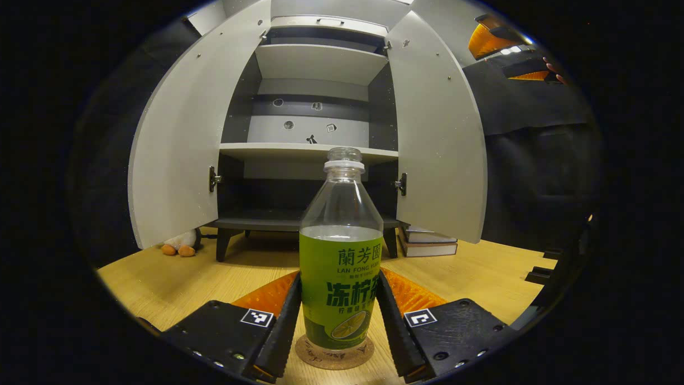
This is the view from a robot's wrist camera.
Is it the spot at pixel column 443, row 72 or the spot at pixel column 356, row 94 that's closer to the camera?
spot at pixel column 443, row 72
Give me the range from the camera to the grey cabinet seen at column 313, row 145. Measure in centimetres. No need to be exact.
38
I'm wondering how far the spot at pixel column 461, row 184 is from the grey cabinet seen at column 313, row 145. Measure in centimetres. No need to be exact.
31
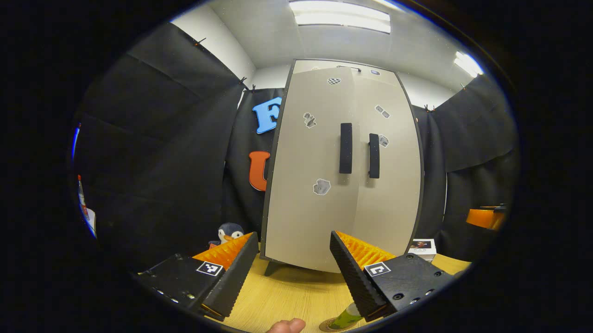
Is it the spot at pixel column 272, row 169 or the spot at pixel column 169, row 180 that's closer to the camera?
spot at pixel column 272, row 169
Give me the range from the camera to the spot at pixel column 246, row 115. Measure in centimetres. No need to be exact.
112
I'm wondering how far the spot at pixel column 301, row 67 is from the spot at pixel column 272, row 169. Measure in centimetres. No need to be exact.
55
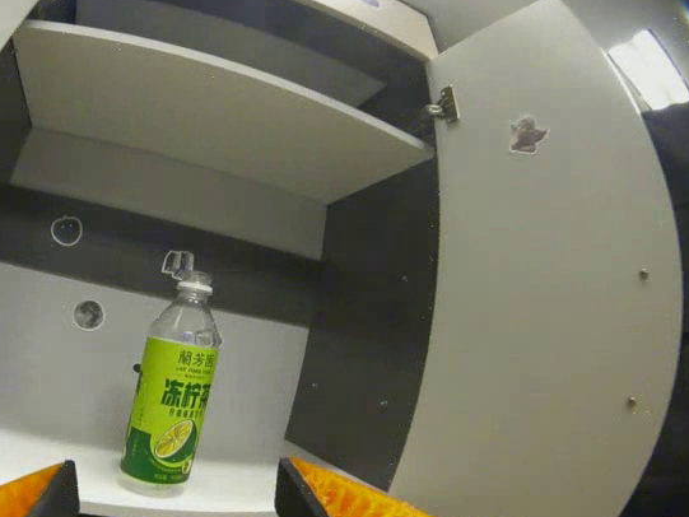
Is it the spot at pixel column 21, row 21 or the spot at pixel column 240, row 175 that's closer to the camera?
spot at pixel column 21, row 21
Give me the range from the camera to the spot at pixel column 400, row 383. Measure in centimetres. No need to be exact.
41
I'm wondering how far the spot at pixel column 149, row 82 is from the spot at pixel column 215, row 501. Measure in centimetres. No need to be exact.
47
